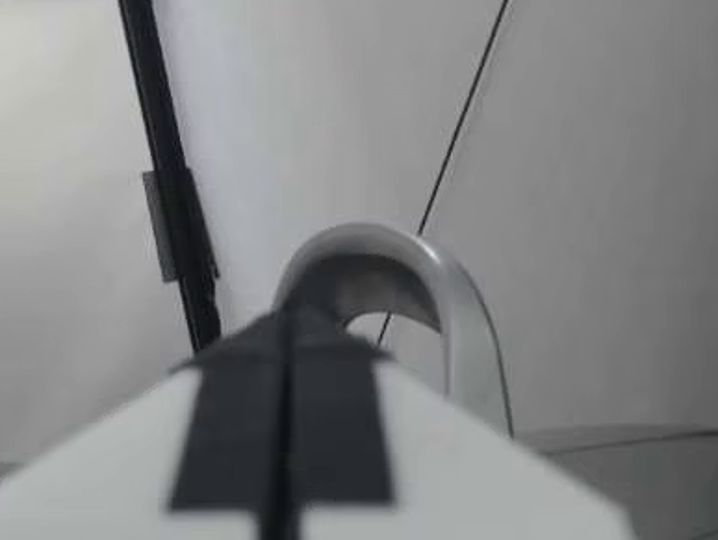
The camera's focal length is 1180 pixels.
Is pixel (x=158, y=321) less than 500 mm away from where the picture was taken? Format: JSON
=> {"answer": false}
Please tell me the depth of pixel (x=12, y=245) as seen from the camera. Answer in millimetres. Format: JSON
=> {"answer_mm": 952}
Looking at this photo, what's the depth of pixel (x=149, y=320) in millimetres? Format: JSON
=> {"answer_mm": 956}
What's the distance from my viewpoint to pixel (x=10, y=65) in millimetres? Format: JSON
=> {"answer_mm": 934}
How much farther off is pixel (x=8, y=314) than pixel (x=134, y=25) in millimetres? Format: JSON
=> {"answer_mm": 209}
